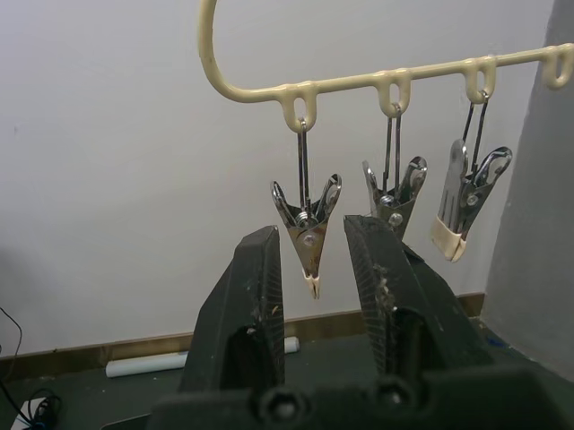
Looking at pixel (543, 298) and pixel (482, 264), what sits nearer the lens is pixel (543, 298).
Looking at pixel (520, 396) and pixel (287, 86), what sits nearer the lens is pixel (520, 396).
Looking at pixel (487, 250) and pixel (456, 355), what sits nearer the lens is pixel (456, 355).
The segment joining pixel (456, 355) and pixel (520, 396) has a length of 1.3 cm.
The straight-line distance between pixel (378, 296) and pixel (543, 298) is 100.3 cm.
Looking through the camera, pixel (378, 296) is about 7.0 cm away.
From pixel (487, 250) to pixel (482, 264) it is 4.9 cm.
